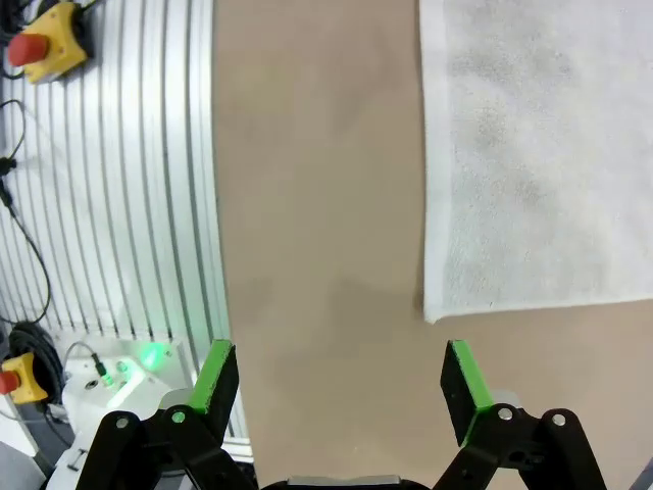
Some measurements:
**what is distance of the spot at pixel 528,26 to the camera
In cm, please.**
20 cm.

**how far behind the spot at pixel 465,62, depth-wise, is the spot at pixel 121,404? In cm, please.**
18 cm.

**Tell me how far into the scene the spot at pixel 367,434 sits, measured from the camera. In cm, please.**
31 cm.

